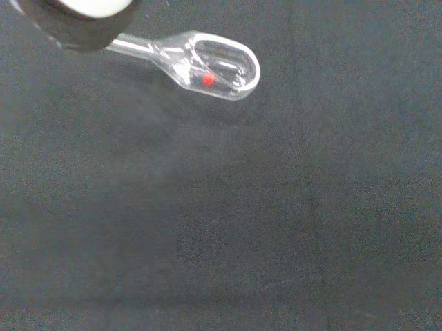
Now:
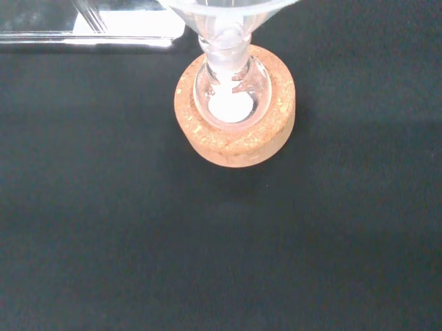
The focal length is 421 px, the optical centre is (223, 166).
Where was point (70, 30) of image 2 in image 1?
out of view
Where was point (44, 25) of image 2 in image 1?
out of view
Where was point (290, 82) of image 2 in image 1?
out of view
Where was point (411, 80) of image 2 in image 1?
[94, 246]
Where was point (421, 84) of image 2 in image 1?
[105, 252]
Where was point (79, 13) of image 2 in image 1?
out of view
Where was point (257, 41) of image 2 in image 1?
out of view
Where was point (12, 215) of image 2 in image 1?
out of view
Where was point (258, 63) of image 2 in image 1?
out of view
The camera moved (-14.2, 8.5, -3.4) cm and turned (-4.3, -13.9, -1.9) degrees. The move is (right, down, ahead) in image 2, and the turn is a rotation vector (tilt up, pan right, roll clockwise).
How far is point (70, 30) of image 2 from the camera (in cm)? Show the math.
In image 1: out of view, so can't triangulate
Estimated depth ≈ 34.3 cm
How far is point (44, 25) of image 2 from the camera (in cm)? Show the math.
In image 1: out of view, so can't triangulate
Estimated depth ≈ 34.9 cm
